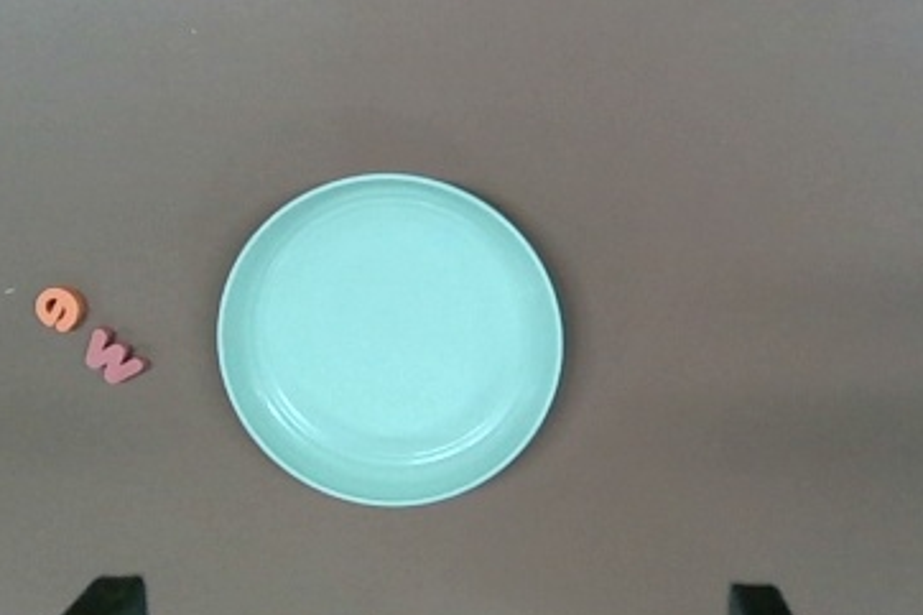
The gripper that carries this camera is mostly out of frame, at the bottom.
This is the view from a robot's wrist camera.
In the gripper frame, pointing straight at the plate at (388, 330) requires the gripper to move down.
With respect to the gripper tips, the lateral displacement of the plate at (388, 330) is 0.06 meters to the left.
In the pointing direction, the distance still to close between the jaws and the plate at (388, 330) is 0.42 meters.
